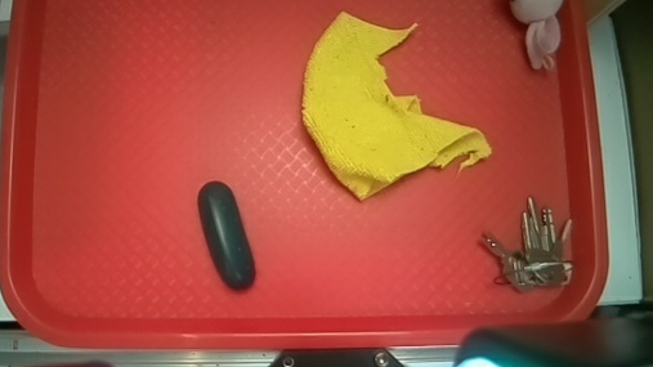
[request] In a pixel editor, which arrow, left or right, would you hold to drag a marker placed on the dark capsule located at 226,236 over to the silver keys located at 532,254? Format: JSON
[reply] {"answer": "right"}
[request] To list the dark capsule located at 226,236 ahead of the silver keys located at 532,254 when naming things across the image from one edge to the other, which edge, left or right, do you begin at? Format: JSON
[reply] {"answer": "left"}
